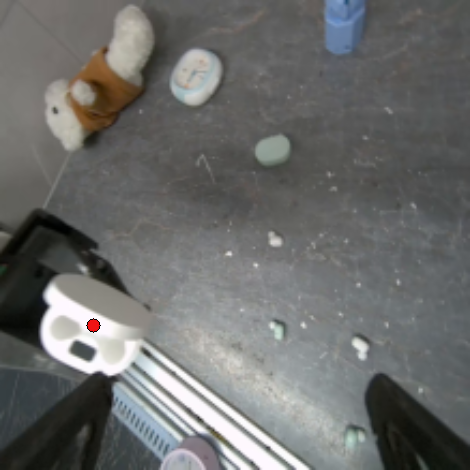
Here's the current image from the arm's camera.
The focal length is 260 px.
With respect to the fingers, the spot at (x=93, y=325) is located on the left.
